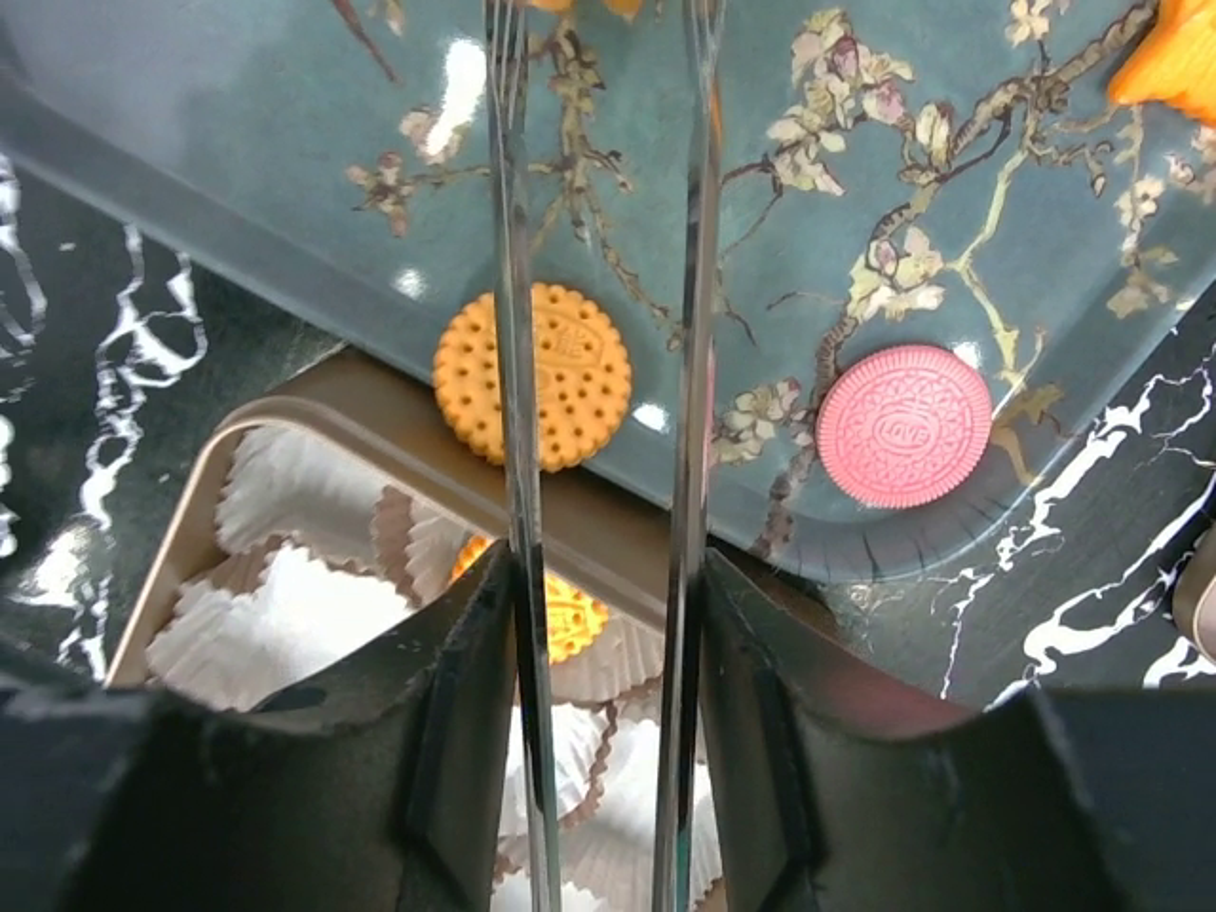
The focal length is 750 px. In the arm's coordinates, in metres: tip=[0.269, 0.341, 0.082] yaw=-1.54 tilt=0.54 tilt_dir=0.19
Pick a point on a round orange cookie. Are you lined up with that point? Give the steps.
Round orange cookie: pixel (584, 379)
Spot straight below the gripper: (627, 474)
Offset right in the image ≈ -0.009 m
Offset up in the image ≈ 0.027 m
Image right, in the arm's axes = (cos(yaw), sin(yaw)) = (cos(-1.54), sin(-1.54)) = (0.031, -1.000)
Image up, in the arm's axes = (-sin(yaw), cos(yaw)) = (1.000, 0.031)
Move = offset right × image right + offset up × image up = -0.009 × (0.031, -1.000) + 0.027 × (1.000, 0.031) = (0.027, 0.010) m
Goal = tip + move = (0.269, 0.341) + (0.027, 0.010) = (0.296, 0.351) m
Length of the move = √(0.027² + 0.010²) = 0.029 m
Lined up (within 0.02 m)? 0.029 ≥ 0.02, so no
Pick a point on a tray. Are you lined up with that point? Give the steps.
Tray: pixel (939, 185)
Spot straight below the gripper: (627, 474)
Offset right in the image ≈ 0.075 m
Offset up in the image ≈ 0.072 m
Image right, in the arm's axes = (cos(yaw), sin(yaw)) = (cos(-1.54), sin(-1.54)) = (0.031, -1.000)
Image up, in the arm's axes = (-sin(yaw), cos(yaw)) = (1.000, 0.031)
Move = offset right × image right + offset up × image up = 0.075 × (0.031, -1.000) + 0.072 × (1.000, 0.031) = (0.074, -0.073) m
Goal = tip + move = (0.269, 0.341) + (0.074, -0.073) = (0.343, 0.268) m
Length of the move = √(0.074² + (-0.073)²) = 0.104 m
Lined up (within 0.02 m)? 0.104 ≥ 0.02, so no
